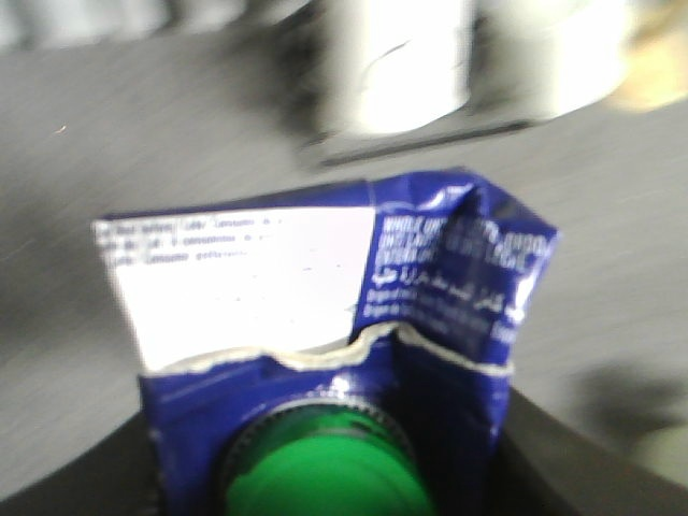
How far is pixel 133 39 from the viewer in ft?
1.697

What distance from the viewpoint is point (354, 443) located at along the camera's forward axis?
7.0cm

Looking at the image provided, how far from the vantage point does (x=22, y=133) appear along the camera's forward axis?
1.478 ft

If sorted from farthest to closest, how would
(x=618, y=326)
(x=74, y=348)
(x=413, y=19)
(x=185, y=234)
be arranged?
(x=618, y=326) → (x=74, y=348) → (x=413, y=19) → (x=185, y=234)

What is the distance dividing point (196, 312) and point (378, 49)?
1.029 feet

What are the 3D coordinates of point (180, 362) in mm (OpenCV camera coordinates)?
(-21, 16, 67)

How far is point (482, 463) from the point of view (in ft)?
0.241

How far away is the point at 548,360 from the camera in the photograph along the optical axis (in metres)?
0.443

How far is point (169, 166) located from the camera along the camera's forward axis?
0.463 meters

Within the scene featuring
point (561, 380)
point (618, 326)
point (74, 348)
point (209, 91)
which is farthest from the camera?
point (209, 91)

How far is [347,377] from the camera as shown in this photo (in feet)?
0.262

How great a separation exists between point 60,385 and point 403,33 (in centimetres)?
33.7

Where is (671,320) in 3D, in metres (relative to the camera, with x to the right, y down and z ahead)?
(0.292, 0.078, 0.475)

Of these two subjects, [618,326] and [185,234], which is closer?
[185,234]

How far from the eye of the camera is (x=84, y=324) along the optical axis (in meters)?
0.391

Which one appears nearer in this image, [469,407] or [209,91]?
[469,407]

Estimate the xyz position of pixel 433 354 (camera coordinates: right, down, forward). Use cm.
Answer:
(1.3, 1.7, 7.6)

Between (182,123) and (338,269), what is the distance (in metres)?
0.451

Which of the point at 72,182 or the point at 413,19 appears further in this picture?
the point at 72,182

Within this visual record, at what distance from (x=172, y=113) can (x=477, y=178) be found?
0.460 metres

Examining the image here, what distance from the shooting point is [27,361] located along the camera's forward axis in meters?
0.373

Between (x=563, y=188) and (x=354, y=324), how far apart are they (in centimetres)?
50.3
